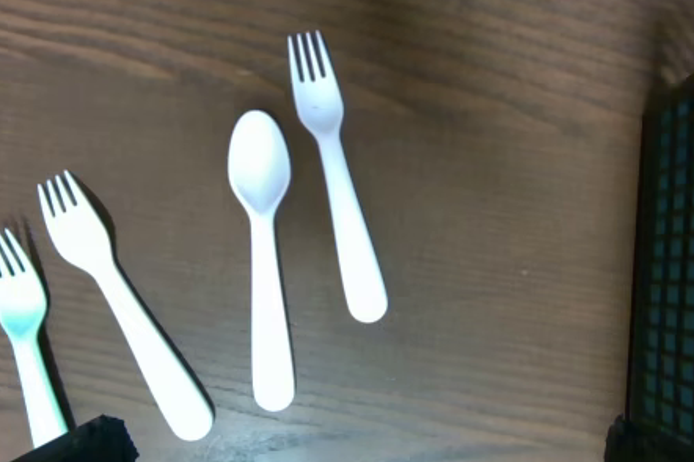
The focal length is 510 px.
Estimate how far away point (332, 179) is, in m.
0.282
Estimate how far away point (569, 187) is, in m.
0.297
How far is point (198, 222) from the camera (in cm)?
27.9
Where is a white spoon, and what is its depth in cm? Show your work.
Location: (256, 156)
Endpoints: (257, 110), (264, 407)
Apparent span = √((264 - 257)² + (407 - 110)²) = 297 px
True span ≈ 16.1 cm
Depth = focal length × true span / apparent span = 510 × 16.1 / 297 = 27.6 cm
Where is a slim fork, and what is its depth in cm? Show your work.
Location: (313, 76)
Endpoints: (302, 35), (373, 322)
Apparent span = √((373 - 302)² + (322 - 35)²) = 296 px
True span ≈ 16.5 cm
Depth = focal length × true span / apparent span = 510 × 16.5 / 296 = 28.4 cm
